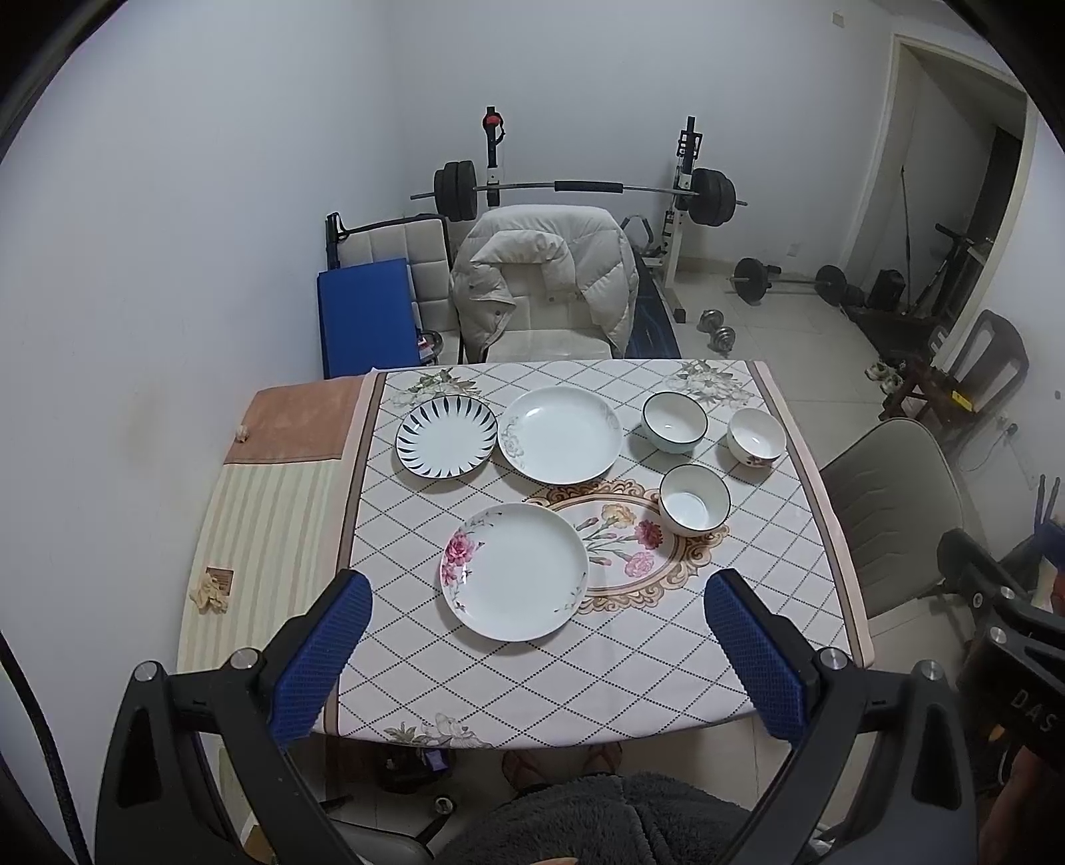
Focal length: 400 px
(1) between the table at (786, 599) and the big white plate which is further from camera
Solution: the big white plate
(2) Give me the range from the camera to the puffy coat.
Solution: 44.7 inches
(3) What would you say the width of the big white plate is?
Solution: 8.3 inches
